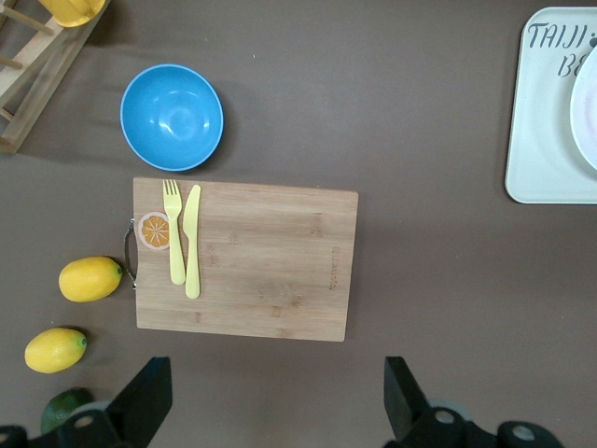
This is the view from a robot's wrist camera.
Operator check: the cutting board at x=276, y=245 left or right of TCP?
[1] right
[2] left
[2]

Please give the horizontal and the vertical move that line up the jaws with the orange at x=154, y=229.
[1] right: 20.8 cm, then down: 2.8 cm
[2] left: 20.8 cm, then up: 2.8 cm
[3] left: 20.8 cm, then down: 2.8 cm
[4] right: 20.8 cm, then up: 2.8 cm
[2]

Still short of the cutting board at x=276, y=245 after the jaws advance 50 cm straight ahead?
[1] No
[2] Yes
[1]

how far forward along the gripper's pointing direction is the orange at x=154, y=229 relative to the finger tips
[1] 81.1 cm
[2] 37.2 cm
[2]

